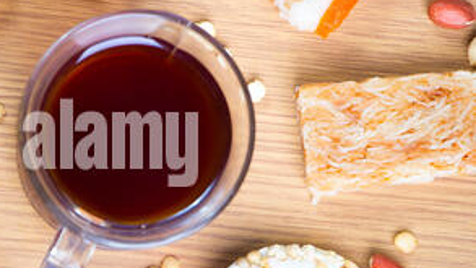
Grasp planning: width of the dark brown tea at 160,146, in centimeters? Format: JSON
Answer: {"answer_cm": 6.1}
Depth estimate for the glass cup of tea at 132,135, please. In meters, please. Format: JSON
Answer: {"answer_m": 0.362}
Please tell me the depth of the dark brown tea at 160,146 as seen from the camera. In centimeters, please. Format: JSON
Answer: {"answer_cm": 36.3}
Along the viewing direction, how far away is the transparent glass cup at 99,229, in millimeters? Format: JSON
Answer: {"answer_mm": 352}
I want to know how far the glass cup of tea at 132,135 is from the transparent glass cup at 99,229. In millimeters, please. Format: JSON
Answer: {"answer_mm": 33}
